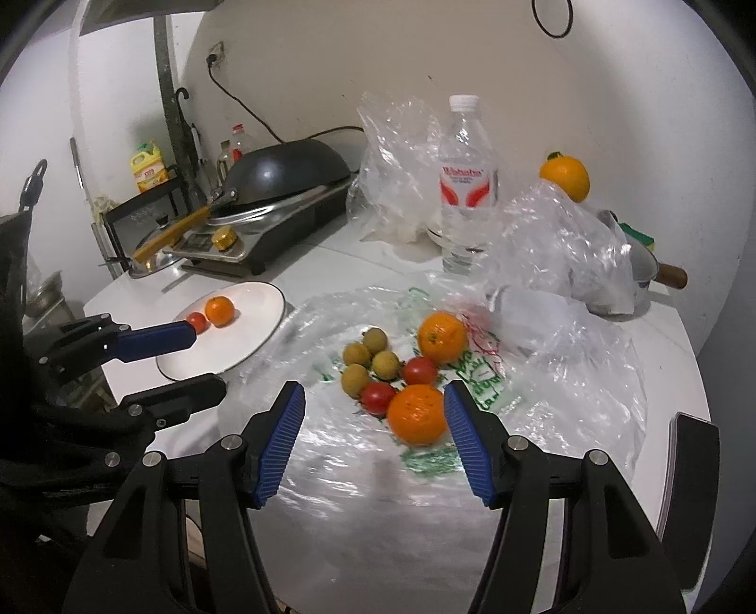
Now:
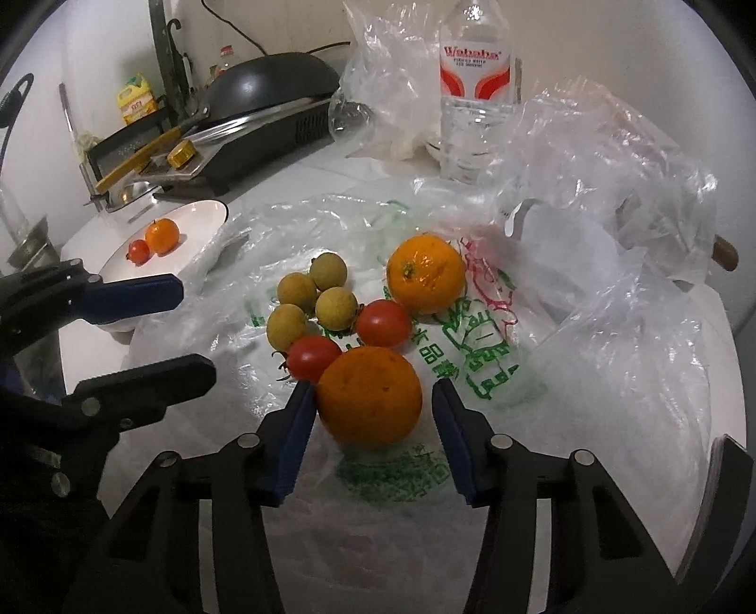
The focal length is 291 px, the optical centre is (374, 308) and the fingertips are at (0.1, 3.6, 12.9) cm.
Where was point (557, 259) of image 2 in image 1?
[524, 319]
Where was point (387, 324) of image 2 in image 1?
[422, 372]
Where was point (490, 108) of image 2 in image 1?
[476, 212]
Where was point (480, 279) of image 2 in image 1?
[476, 337]
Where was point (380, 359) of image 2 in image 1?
[424, 391]
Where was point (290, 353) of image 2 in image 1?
[363, 394]
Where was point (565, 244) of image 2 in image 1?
[529, 309]
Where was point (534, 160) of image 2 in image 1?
[507, 253]
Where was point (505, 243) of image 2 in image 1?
[490, 315]
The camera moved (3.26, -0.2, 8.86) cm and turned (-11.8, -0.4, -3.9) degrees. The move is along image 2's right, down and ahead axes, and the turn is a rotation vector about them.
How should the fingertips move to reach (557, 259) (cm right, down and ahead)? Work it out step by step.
Same point in image 1: (524, 319)
Lens distortion: too large to triangulate
Estimated depth ≈ 12.1 cm
Right of the camera ≈ 9.0 cm
Down from the camera ≈ -2.4 cm
Offset = (right, down, depth) − fingertips = (9.0, -2.4, 12.1) − (0.1, 3.6, 12.9) = (8.9, -6.0, -0.8) cm
Between the fingers? no
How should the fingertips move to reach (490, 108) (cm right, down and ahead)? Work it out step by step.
Same point in image 1: (476, 212)
Lens distortion: too large to triangulate
Estimated depth ≈ 15.7 cm
Right of the camera ≈ 8.2 cm
Down from the camera ≈ -14.1 cm
Offset = (right, down, depth) − fingertips = (8.2, -14.1, 15.7) − (0.1, 3.6, 12.9) = (8.1, -17.7, 2.8) cm
Between the fingers? no
